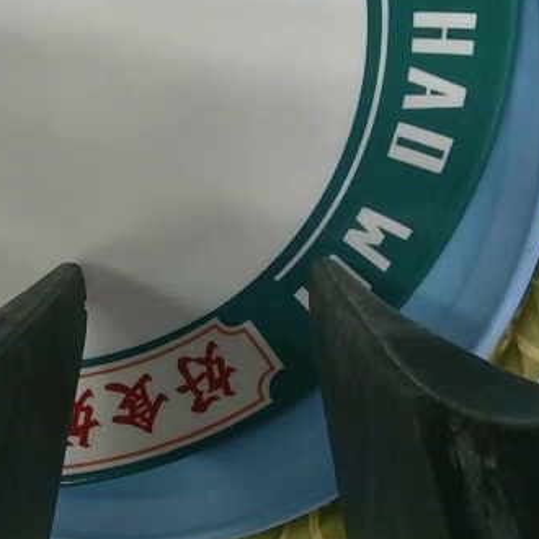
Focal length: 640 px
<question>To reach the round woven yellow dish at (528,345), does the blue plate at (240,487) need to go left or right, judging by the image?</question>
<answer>right</answer>
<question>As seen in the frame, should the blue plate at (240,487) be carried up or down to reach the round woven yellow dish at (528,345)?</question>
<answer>up</answer>
